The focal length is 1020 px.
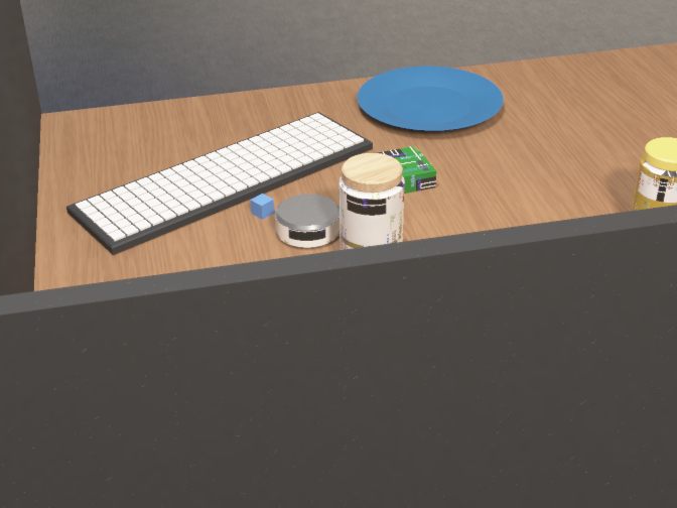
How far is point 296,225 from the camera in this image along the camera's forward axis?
1.283m

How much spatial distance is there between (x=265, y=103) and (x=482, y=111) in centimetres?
34.6

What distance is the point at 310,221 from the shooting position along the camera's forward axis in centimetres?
129.0

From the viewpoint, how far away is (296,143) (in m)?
1.496

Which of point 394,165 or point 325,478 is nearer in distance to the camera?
point 325,478

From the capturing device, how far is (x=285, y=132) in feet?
5.020

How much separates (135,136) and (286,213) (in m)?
0.373

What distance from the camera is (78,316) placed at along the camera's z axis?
24.57 inches

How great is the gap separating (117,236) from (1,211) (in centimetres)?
25.6

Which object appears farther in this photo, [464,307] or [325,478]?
[325,478]

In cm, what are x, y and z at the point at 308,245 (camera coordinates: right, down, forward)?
(-3.8, -1.1, 129.4)

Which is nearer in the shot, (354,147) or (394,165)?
(394,165)

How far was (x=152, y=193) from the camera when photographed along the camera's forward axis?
1.386 metres

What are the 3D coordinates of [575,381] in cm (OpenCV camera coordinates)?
(17.3, 9.3, 75.3)

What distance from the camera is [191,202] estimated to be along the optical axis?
1.365m

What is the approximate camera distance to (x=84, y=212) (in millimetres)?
1347

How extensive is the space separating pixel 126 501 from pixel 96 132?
0.949m
